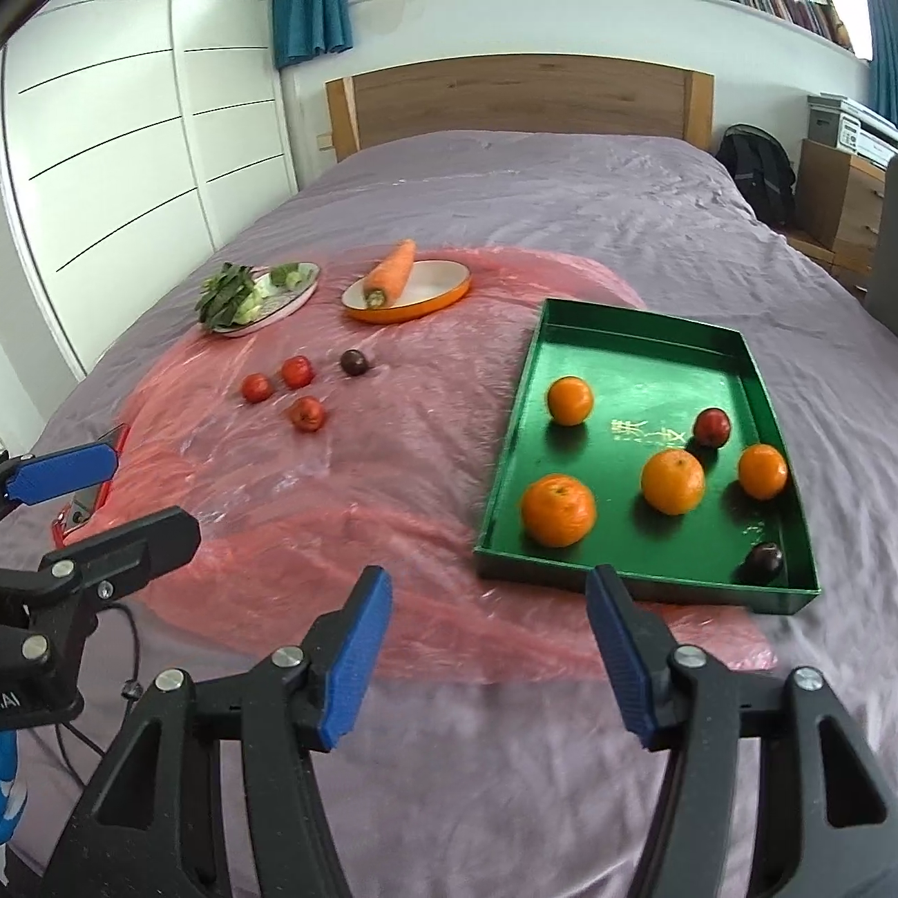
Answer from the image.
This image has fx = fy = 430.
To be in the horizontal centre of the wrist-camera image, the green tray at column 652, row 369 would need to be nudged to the left.
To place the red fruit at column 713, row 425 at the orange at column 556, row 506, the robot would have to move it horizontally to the left in the image.
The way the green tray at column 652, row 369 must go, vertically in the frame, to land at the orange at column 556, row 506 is down.
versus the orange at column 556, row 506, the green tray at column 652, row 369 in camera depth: farther
